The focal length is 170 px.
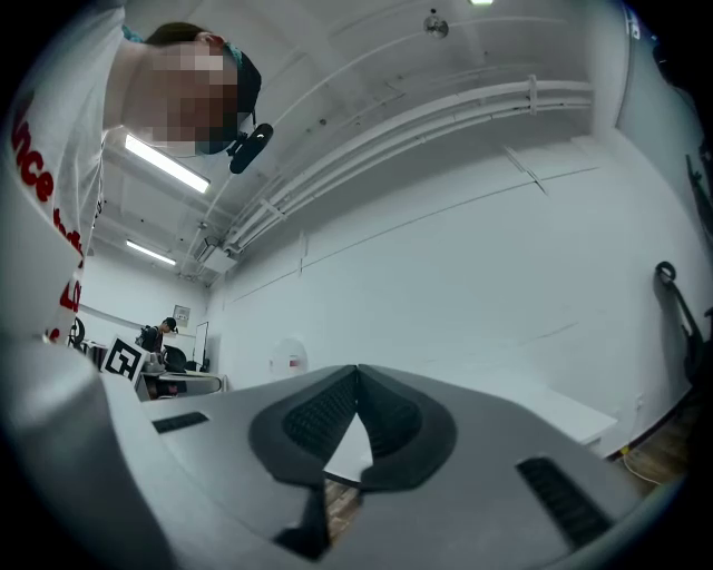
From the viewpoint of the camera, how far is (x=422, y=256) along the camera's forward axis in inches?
45.80

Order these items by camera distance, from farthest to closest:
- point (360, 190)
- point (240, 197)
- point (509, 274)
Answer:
1. point (240, 197)
2. point (360, 190)
3. point (509, 274)

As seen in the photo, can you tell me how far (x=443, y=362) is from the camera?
0.88m

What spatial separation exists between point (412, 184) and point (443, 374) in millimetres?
1592

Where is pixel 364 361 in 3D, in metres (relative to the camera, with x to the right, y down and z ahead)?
(0.046, 0.542, 1.123)

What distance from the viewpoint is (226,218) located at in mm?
2350

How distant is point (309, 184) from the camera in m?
1.51

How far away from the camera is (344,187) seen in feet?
6.43

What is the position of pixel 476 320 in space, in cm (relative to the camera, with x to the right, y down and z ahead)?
(69.0, 21.0, 86.1)

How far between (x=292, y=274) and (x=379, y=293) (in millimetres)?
1128

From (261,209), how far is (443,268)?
1.95 m

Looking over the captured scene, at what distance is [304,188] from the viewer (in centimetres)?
154.4

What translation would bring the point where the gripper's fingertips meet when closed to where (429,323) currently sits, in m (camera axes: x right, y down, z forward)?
(0.453, 0.193, 0.891)

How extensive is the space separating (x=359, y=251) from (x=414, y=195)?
71.9cm

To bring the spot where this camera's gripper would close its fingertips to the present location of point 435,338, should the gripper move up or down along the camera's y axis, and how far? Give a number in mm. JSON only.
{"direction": "down", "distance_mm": 281}

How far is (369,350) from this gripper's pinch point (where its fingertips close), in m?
1.11

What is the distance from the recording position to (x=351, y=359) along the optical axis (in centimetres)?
118.0

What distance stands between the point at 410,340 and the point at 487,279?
2.012 feet

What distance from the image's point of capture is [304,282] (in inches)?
67.46

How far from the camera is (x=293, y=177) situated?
82.02 inches

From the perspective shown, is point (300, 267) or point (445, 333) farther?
point (300, 267)

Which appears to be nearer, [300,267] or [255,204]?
[300,267]

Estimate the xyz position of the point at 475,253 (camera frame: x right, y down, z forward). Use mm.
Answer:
(771, -205, 976)

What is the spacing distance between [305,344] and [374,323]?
2.284 ft

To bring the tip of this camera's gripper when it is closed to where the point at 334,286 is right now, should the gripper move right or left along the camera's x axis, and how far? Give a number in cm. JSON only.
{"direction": "left", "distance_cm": 20.2}

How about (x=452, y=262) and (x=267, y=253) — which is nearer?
(x=452, y=262)

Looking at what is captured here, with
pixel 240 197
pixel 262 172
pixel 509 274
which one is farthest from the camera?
pixel 240 197
